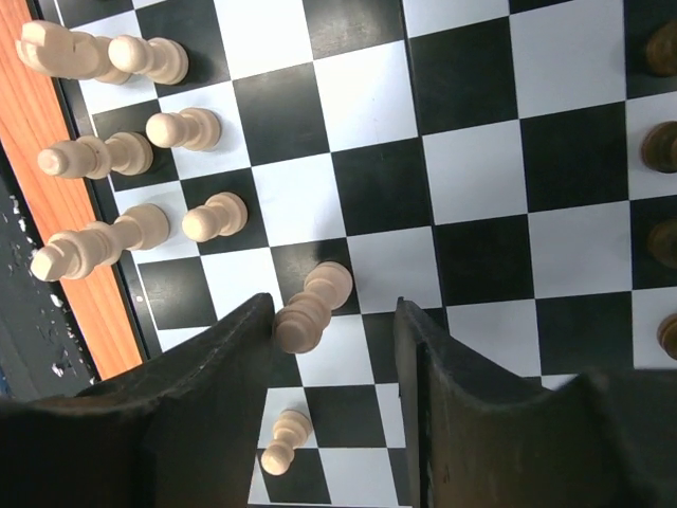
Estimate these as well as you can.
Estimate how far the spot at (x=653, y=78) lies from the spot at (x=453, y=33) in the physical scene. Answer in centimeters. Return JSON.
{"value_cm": 6.2}
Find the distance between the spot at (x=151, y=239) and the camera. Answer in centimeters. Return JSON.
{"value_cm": 18.1}
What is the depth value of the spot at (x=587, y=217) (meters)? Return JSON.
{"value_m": 0.149}
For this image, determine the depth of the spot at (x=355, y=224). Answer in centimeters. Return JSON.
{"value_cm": 16.9}
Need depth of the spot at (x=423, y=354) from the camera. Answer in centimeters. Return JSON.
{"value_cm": 9.4}
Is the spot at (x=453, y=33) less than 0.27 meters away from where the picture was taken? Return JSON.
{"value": true}
